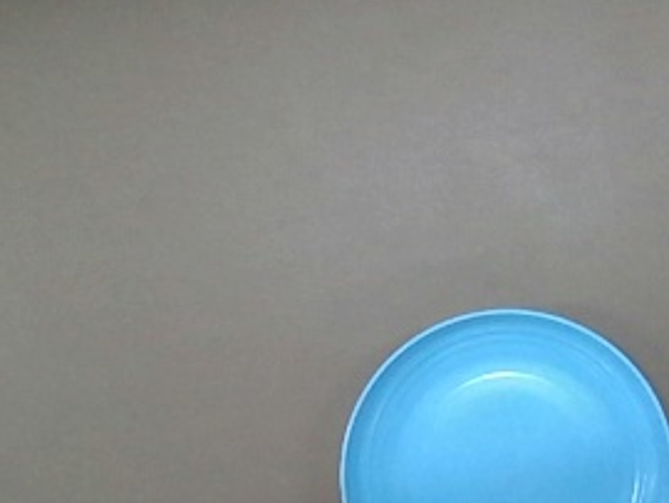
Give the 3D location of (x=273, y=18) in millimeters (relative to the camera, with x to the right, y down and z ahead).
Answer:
(-34, -142, 611)

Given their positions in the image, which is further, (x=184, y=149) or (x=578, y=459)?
(x=184, y=149)

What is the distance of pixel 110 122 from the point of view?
0.63 m

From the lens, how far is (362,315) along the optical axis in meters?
0.59

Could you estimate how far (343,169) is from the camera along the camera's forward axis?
0.60 m

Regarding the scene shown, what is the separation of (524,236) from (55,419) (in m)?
0.31

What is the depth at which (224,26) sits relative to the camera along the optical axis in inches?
24.30

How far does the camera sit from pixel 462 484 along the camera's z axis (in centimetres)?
57.2

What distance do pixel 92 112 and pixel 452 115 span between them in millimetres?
221

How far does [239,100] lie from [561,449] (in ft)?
0.95

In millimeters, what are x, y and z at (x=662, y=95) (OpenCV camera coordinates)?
(198, -95, 562)

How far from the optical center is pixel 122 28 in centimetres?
63.0

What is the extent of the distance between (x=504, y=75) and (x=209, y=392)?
26.5 cm

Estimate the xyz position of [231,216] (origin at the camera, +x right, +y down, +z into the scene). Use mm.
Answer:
(-60, -21, 612)

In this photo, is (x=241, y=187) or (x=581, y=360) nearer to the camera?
(x=581, y=360)

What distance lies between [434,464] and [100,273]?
23.6 centimetres

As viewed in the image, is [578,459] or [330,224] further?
[330,224]

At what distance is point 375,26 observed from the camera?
0.60 m

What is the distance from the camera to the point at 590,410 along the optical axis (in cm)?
55.7

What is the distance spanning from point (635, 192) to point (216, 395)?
285 millimetres

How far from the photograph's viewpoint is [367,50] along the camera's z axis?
599 mm
